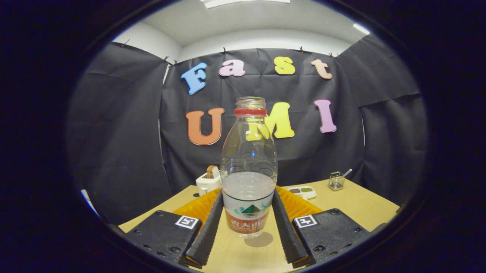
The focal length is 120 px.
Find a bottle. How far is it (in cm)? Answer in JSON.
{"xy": [248, 154], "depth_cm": 10.0}
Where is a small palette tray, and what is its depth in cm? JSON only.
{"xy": [304, 190], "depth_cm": 60.9}
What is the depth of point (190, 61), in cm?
95.3
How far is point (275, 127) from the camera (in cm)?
86.0
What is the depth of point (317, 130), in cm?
82.7
